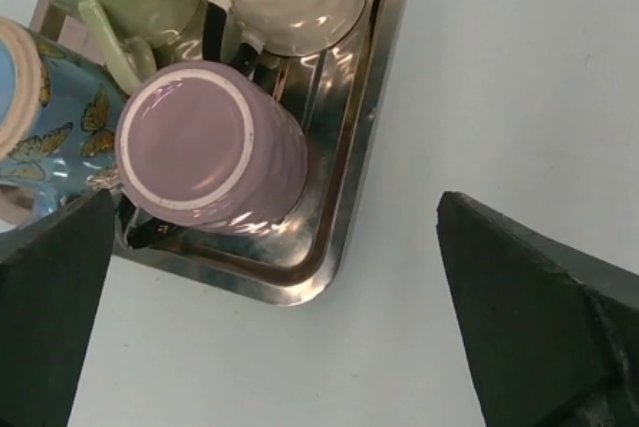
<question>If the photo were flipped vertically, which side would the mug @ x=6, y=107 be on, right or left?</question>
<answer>left</answer>
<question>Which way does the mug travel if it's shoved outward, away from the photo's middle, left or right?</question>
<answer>left</answer>
